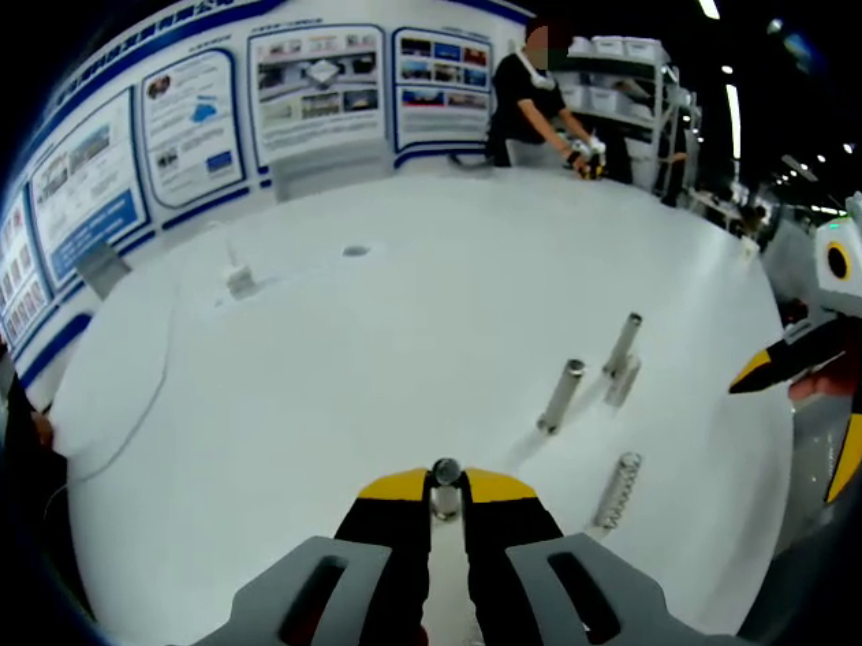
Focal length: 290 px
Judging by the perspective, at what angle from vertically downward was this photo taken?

52°

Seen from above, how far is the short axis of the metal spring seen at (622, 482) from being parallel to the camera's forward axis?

50°

